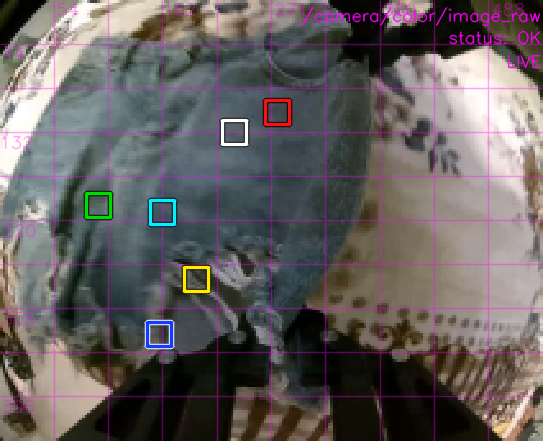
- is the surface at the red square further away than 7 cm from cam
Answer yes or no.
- yes
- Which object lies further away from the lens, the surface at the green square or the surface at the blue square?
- the surface at the green square
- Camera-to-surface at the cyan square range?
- 16.1 cm
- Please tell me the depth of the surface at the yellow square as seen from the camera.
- 15.2 cm
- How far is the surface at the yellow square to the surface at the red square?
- 13.6 cm
